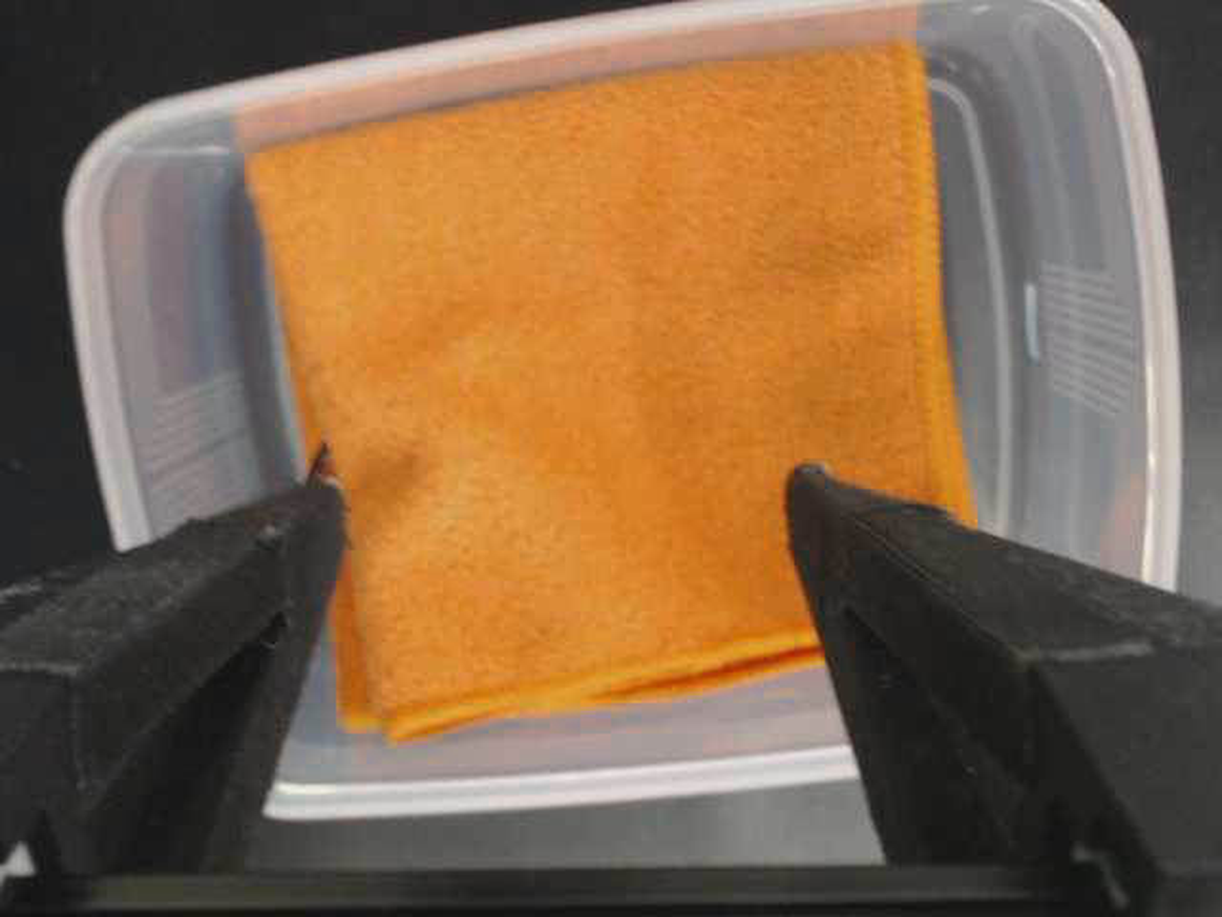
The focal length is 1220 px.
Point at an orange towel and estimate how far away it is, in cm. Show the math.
Position in the image: (583, 310)
Edges: (328, 441), (944, 335)
Span in the image = √((944 - 328)² + (441 - 335)²) = 625 px
Real span ≈ 13.9 cm
Depth = focal length · real span / span in the image = 1220 · 13.9 / 625 = 27.1 cm
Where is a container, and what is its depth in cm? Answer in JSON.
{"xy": [1054, 224], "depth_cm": 25.3}
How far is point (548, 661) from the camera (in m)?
0.27
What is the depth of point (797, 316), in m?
0.27
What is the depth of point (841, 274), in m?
0.27
